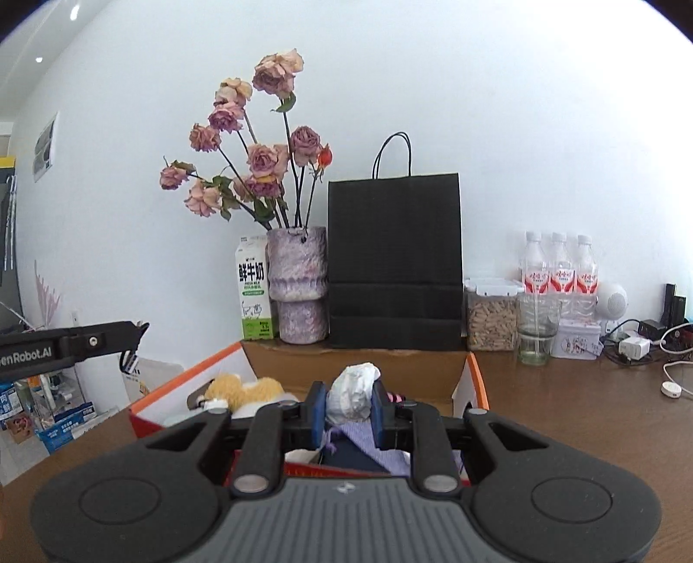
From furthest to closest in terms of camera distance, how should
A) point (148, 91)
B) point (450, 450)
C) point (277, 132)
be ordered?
point (148, 91)
point (277, 132)
point (450, 450)

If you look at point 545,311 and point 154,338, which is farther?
point 154,338

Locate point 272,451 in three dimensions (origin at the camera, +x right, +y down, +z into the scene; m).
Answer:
(-0.017, 0.032, 0.069)

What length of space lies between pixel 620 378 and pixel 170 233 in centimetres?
115.7

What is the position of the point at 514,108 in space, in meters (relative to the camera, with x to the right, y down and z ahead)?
(0.365, -0.447, 0.527)

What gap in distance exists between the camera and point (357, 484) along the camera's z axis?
0.184 ft

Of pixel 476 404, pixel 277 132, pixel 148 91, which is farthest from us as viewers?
pixel 148 91

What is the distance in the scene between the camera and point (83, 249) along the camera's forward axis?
3.404 feet

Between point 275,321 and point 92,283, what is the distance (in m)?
0.982

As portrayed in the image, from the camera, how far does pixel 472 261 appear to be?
64.1 centimetres

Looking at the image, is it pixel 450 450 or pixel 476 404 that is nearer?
pixel 450 450

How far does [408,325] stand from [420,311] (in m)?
0.034

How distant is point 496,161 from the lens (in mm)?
573

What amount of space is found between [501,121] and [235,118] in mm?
538

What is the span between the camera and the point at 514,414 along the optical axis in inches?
13.98

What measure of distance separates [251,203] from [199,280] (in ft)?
1.120

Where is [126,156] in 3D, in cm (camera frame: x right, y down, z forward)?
(-79.4, -56.0, 85.4)

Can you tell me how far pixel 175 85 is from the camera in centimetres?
73.6

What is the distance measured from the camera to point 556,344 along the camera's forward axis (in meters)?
0.502

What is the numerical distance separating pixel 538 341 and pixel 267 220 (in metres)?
0.573

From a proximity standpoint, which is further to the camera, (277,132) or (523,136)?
(277,132)

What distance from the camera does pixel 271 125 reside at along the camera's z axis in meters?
0.692

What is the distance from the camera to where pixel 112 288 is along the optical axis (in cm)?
100.8
